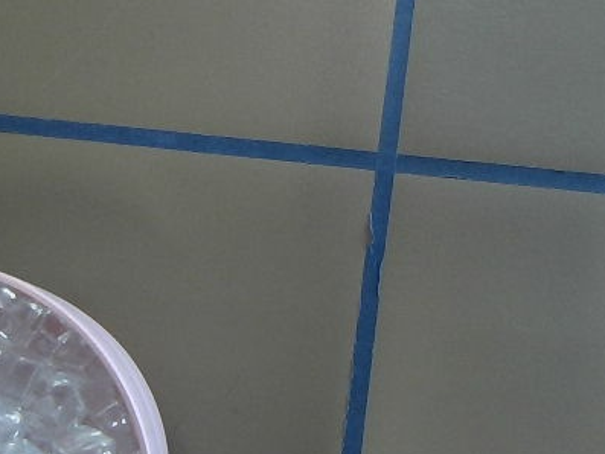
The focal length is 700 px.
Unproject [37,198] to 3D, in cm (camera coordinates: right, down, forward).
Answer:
(-14.6, -1.6, 40.3)

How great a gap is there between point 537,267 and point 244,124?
6.86 inches

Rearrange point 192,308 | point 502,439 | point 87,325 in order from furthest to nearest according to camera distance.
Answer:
point 192,308
point 502,439
point 87,325

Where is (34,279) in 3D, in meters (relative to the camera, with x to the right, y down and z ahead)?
(-0.146, 0.029, 0.400)

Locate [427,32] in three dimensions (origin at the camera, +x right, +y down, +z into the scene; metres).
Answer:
(0.068, -0.105, 0.376)

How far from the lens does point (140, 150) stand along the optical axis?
15.60 inches

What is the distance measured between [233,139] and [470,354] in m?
0.171

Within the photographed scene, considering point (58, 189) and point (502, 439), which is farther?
point (58, 189)

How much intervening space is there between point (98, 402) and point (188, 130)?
0.493ft

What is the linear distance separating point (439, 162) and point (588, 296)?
0.104 m

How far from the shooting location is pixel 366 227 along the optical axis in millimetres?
373

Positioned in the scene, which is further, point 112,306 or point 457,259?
point 112,306

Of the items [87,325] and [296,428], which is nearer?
[87,325]

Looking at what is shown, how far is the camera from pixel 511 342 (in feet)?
1.171

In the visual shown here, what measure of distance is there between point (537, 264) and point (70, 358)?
9.19 inches

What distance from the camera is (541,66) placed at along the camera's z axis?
365 millimetres

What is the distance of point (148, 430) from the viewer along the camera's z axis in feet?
0.953

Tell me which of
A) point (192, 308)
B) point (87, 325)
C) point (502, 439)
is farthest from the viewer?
point (192, 308)

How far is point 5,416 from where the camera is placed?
0.332 meters

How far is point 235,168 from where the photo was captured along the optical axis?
38.7cm

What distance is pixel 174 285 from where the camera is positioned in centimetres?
38.7

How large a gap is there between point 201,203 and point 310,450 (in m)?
0.143

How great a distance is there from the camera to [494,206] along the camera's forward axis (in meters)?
0.364
